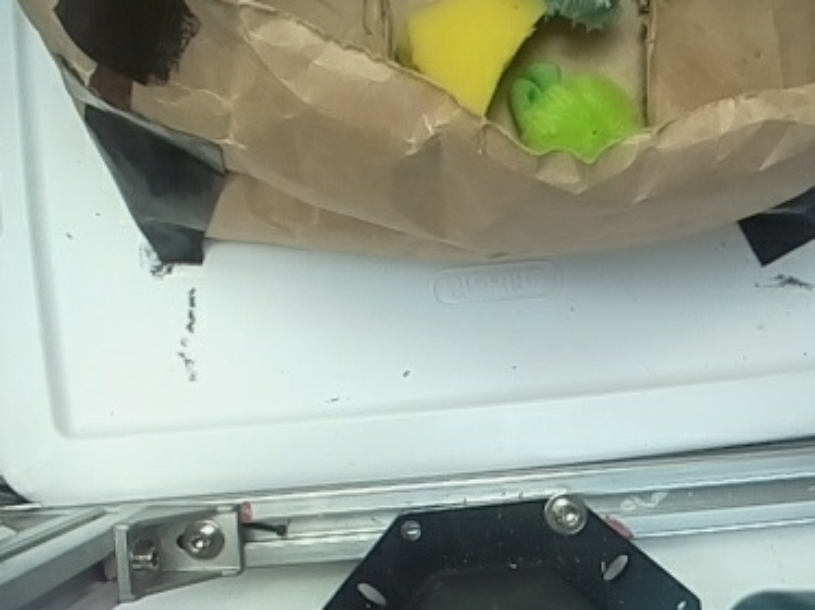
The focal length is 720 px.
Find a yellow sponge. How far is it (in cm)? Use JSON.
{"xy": [469, 33], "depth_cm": 25.8}
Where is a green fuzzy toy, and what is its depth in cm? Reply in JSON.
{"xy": [578, 110], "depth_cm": 26.4}
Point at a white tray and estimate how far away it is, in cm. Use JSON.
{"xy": [473, 345], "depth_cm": 28.8}
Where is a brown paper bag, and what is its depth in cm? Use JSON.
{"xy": [410, 160], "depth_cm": 16.4}
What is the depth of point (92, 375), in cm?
29.6
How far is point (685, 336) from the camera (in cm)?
28.3
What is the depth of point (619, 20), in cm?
28.2
